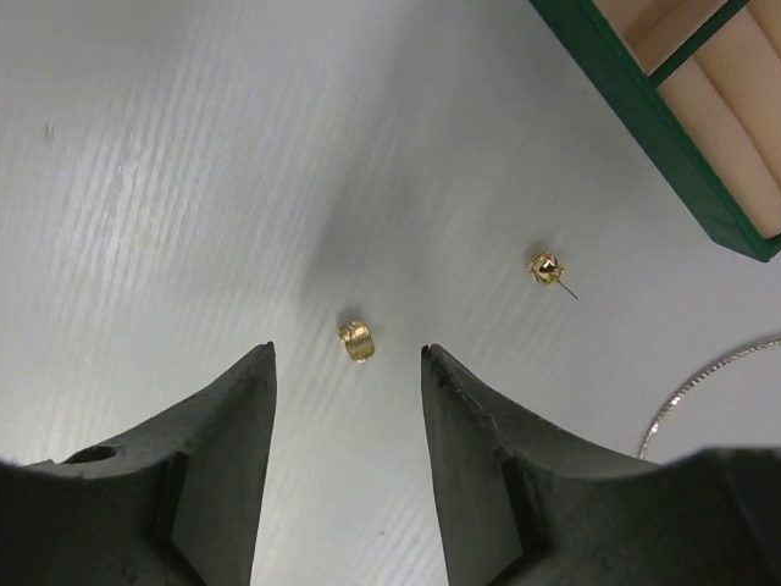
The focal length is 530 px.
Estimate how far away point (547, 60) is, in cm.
15.0
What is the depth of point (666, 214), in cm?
17.0
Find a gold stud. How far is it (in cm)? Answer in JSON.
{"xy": [353, 332], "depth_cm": 17.7}
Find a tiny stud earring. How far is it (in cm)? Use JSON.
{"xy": [547, 267], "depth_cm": 17.1}
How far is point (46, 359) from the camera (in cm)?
17.6
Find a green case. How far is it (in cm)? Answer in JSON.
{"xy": [580, 25], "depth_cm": 13.3}
